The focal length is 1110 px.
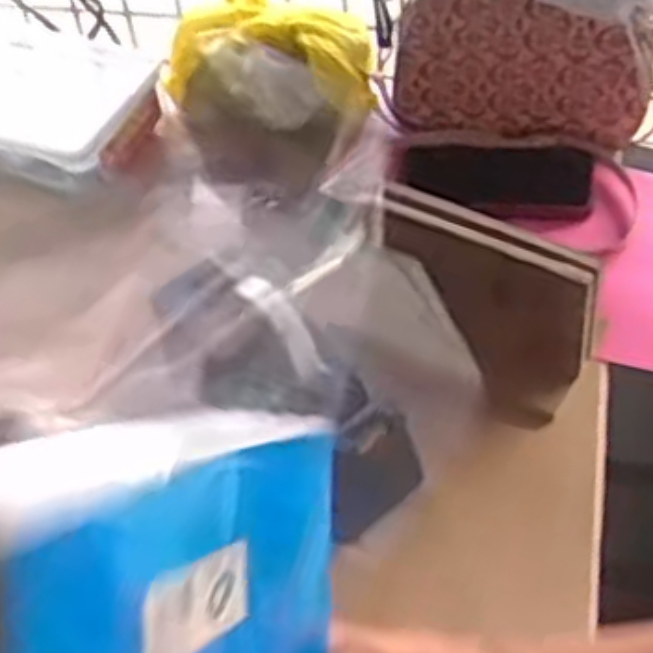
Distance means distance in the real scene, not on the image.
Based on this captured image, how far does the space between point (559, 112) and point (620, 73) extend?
0.070 meters

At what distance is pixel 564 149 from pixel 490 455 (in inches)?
14.16

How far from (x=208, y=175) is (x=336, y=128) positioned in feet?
0.465

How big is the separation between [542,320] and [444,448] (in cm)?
11.4

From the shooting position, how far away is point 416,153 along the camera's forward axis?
3.449 feet

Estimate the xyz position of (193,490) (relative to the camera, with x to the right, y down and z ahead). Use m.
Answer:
(-0.042, 0.053, 0.362)

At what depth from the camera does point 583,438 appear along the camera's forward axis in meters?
0.823

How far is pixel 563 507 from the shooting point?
82.2 cm

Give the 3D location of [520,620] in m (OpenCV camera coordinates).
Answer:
(0.141, 0.213, 0.809)

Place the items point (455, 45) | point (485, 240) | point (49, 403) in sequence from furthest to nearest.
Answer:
point (455, 45), point (49, 403), point (485, 240)

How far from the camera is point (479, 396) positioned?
78.7cm

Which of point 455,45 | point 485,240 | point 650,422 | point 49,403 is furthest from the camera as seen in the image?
point 650,422

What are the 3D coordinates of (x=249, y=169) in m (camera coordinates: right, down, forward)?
(-0.077, -0.157, 1.110)

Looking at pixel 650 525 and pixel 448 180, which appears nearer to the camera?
pixel 448 180

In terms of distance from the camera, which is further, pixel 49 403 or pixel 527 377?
pixel 49 403

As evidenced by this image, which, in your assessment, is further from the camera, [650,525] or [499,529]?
[650,525]

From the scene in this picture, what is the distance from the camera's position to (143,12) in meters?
1.166

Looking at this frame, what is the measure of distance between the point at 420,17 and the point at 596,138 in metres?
0.199

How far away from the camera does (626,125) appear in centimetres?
99.3

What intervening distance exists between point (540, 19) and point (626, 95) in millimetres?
104

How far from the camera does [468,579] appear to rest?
0.800 metres

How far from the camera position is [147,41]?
3.913ft

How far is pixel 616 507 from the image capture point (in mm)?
1494
